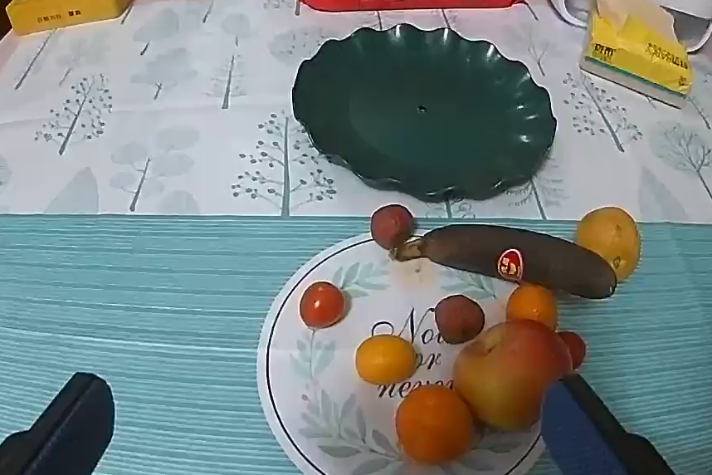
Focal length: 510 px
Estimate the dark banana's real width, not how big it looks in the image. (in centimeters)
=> approx. 3.4 cm
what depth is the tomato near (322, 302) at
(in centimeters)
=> approx. 32.3 cm
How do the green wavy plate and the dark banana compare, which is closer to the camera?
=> the dark banana
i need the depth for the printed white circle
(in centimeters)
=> approx. 29.6 cm
